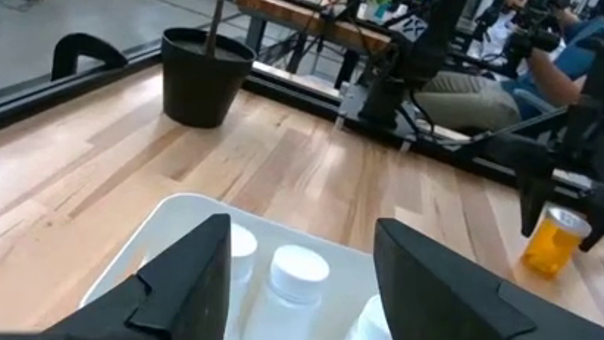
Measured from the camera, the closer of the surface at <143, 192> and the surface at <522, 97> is the surface at <143, 192>.
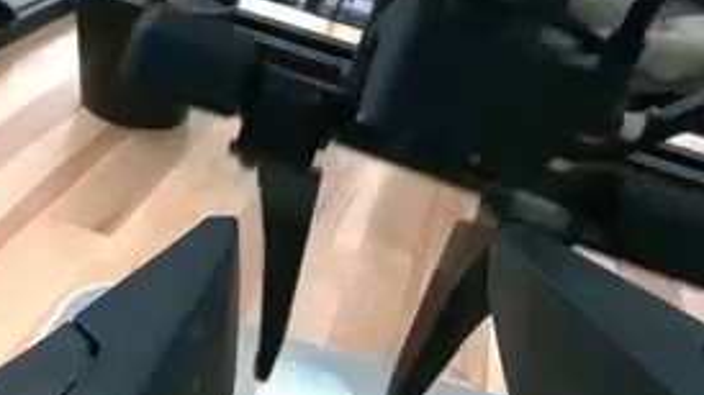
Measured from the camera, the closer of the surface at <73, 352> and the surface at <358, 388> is the surface at <73, 352>.
